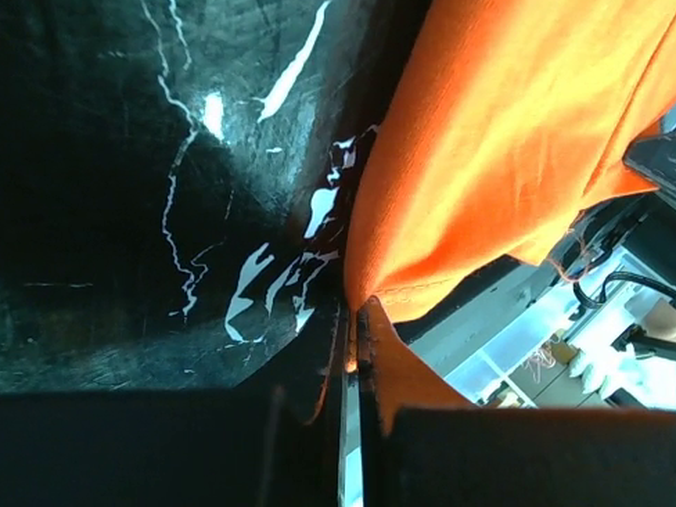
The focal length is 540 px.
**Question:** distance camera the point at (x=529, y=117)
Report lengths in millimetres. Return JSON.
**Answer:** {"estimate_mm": 137}

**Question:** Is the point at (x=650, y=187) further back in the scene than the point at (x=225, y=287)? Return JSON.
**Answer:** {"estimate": true}

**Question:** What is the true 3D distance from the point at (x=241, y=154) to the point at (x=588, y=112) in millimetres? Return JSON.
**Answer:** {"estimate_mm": 123}

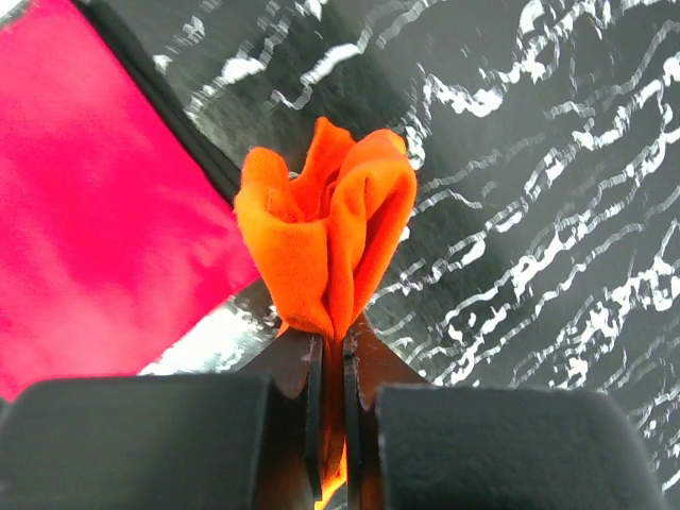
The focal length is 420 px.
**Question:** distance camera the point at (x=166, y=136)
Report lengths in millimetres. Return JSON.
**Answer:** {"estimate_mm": 271}

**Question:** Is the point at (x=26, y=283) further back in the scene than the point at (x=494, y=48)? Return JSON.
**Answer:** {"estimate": false}

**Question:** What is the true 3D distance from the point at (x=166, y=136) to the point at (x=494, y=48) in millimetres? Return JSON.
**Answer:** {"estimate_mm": 261}

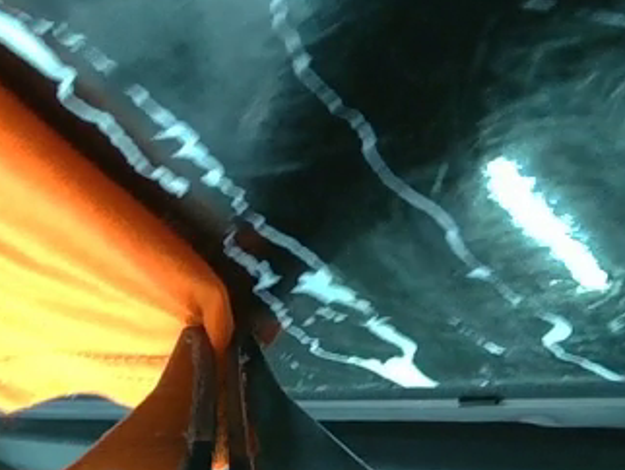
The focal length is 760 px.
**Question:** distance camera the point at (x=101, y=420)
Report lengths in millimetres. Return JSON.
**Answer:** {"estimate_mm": 295}

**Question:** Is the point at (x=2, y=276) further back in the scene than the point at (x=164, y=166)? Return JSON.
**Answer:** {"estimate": true}

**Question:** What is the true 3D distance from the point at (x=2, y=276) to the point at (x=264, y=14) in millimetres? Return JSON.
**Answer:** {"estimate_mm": 90}

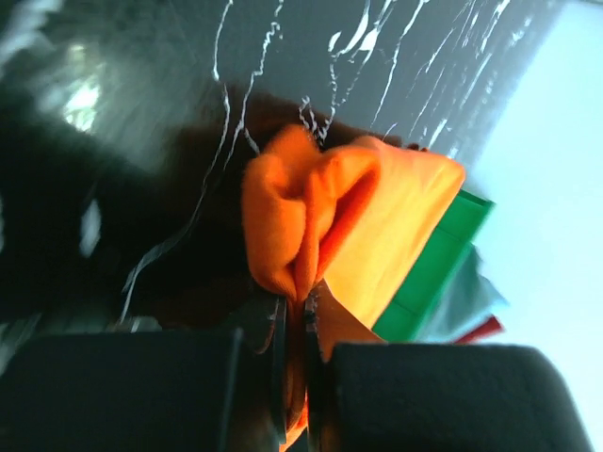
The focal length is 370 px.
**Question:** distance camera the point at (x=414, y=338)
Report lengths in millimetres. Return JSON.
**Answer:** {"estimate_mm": 524}

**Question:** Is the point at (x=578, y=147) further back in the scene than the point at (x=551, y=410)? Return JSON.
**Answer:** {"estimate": true}

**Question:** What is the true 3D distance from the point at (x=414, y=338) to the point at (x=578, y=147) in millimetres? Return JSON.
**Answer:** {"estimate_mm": 427}

